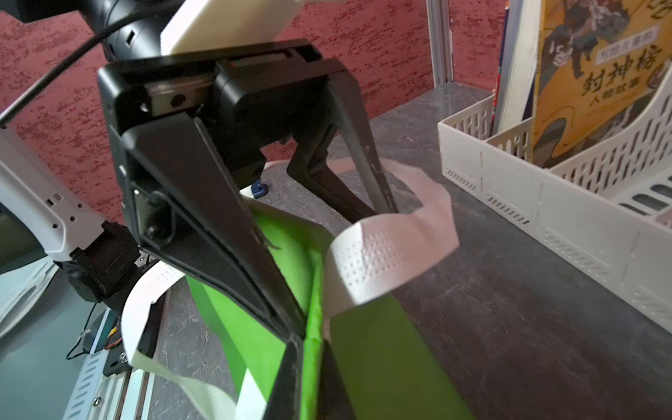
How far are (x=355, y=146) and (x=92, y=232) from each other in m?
0.40

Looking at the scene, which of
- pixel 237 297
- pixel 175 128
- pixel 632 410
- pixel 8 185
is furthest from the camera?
pixel 8 185

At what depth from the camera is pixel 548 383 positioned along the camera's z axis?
0.877 feet

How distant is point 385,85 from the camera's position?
0.75 metres

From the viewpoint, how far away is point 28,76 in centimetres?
47.8

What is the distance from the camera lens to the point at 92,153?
0.58 m

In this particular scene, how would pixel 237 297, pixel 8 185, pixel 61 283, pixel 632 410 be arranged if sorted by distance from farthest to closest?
pixel 61 283, pixel 8 185, pixel 632 410, pixel 237 297

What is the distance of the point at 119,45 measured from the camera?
12.4cm

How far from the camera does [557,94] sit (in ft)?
0.94

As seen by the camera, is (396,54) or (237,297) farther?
(396,54)

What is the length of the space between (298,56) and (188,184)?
0.280 ft

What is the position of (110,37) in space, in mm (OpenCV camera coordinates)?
(-111, -79, 126)

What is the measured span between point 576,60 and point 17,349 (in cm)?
86.5

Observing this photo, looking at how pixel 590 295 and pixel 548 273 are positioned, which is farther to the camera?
pixel 548 273

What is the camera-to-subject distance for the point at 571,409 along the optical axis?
9.97 inches

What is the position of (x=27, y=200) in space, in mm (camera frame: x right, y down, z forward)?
(-349, -9, 289)

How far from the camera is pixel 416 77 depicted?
0.77 metres

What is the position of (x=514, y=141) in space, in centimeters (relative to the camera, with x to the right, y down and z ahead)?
(22.0, -8.2, 38.8)

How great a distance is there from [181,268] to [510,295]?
1.067 ft

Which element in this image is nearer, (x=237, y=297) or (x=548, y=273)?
(x=237, y=297)

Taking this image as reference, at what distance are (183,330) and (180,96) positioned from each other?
400mm

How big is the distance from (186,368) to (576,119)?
0.51 m

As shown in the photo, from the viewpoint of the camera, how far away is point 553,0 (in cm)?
23.8
